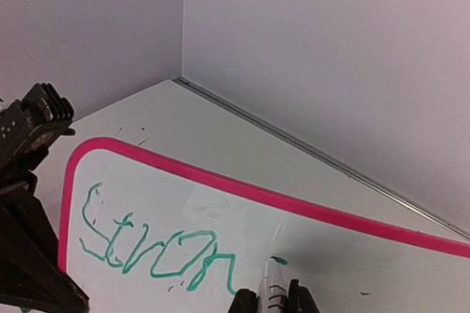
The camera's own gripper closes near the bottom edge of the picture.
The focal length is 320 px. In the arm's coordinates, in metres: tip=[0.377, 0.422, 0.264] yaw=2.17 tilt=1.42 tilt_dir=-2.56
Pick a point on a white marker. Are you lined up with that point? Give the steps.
White marker: pixel (275, 312)
Where the gripper would land if lowered straight down: (277, 300)
Offset right in the image ≈ -0.003 m
Offset up in the image ≈ -0.012 m
Image right, in the arm's axes = (cos(yaw), sin(yaw)) = (cos(2.17), sin(2.17)) = (-0.564, 0.826)
Image up, in the arm's axes = (-sin(yaw), cos(yaw)) = (-0.826, -0.564)
Move = offset right × image right + offset up × image up = -0.003 × (-0.564, 0.826) + (-0.012) × (-0.826, -0.564) = (0.012, 0.004) m
Target = tip + move = (0.377, 0.422) + (0.012, 0.004) = (0.389, 0.426) m
Distance to move = √(0.012² + 0.004²) = 0.013 m
Lined up (within 0.02 m)? 0.013 < 0.02, so yes
